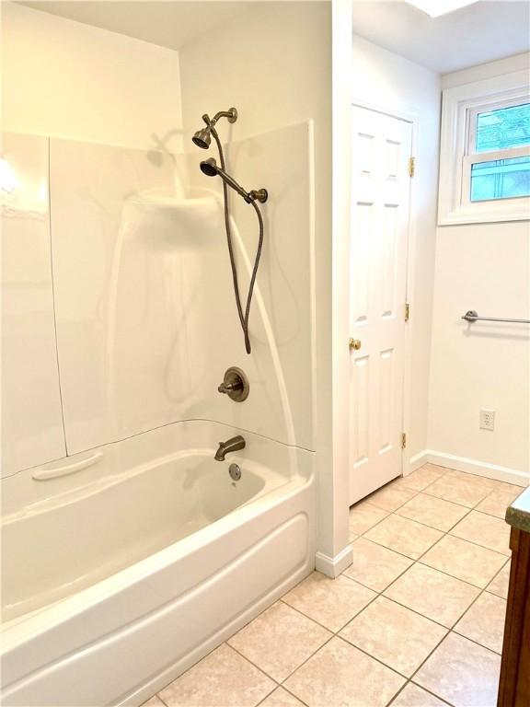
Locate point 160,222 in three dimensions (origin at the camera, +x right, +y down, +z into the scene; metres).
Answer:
(-0.48, -0.60, 2.21)

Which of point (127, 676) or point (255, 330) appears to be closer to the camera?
point (127, 676)

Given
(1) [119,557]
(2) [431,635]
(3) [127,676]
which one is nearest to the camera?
(3) [127,676]

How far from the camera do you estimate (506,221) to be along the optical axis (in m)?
2.64

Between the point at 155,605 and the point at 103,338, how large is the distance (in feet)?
3.60

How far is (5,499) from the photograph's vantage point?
1839 millimetres

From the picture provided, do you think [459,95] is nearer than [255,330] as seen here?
No

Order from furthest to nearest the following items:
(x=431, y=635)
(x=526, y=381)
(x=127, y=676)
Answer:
(x=526, y=381), (x=431, y=635), (x=127, y=676)

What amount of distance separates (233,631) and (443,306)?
2144 millimetres

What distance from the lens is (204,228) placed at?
2227 mm

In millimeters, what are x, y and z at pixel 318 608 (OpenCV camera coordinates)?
(213, 1006, 1908)

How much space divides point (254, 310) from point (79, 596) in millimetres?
1232

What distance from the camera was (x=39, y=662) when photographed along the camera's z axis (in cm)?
127

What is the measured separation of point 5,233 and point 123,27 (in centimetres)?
97

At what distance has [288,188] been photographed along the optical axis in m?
1.87

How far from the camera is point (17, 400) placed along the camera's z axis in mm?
1854

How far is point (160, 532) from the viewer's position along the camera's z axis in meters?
2.23

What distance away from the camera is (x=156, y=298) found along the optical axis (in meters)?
2.26

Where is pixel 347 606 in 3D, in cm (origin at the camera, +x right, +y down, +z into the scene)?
(33, 100, 192)

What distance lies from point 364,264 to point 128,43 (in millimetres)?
1446

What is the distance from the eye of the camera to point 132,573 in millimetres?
1461

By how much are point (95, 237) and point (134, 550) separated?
1.36 meters

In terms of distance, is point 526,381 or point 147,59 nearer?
point 147,59
